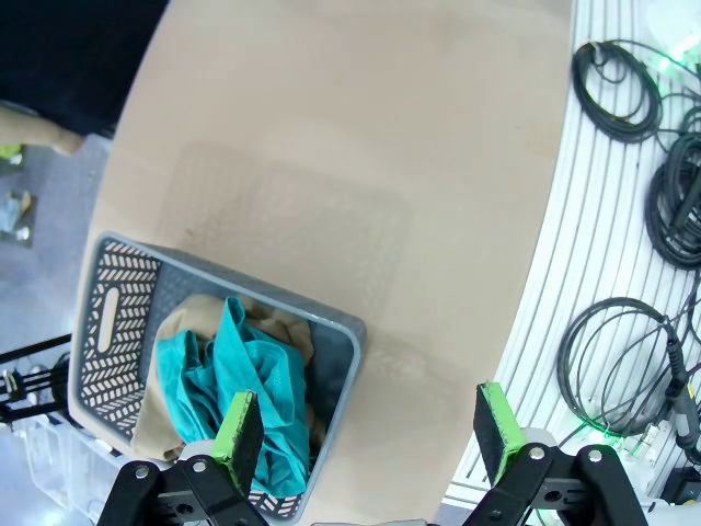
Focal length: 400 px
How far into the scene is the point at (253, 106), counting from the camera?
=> Roughly 467 millimetres.
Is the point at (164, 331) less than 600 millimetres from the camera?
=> Yes.
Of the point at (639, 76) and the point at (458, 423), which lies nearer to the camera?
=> The point at (458, 423).
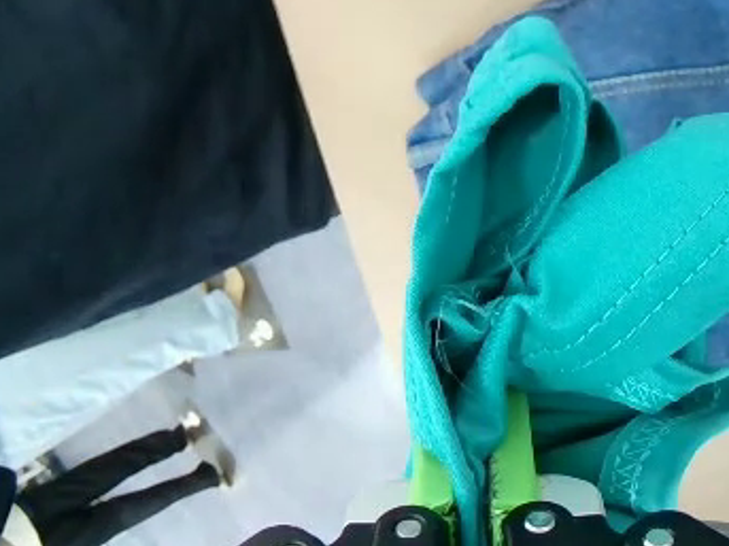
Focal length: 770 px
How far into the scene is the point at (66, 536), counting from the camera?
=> Roughly 2543 millimetres.
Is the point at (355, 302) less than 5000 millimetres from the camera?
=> Yes.
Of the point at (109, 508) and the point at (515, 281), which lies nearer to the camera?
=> The point at (515, 281).
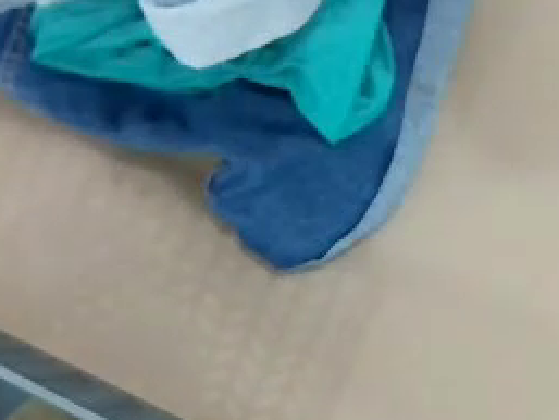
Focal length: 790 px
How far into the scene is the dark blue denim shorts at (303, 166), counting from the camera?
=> Roughly 420 millimetres.
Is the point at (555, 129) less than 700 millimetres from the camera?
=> Yes.
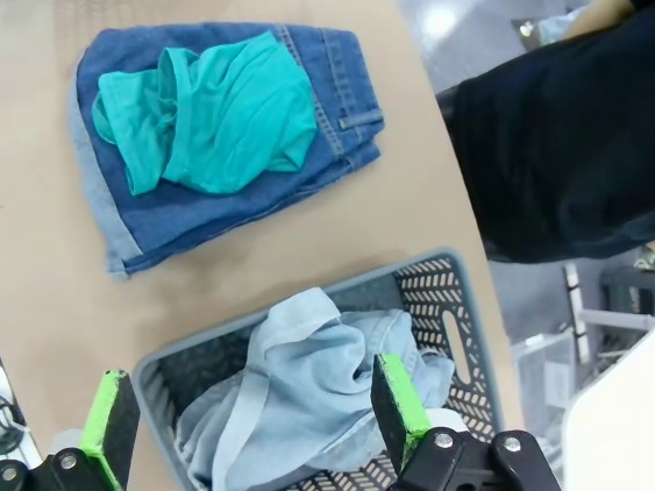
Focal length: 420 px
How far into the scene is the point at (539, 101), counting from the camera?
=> Roughly 471 millimetres.
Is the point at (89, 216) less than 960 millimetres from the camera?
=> Yes.
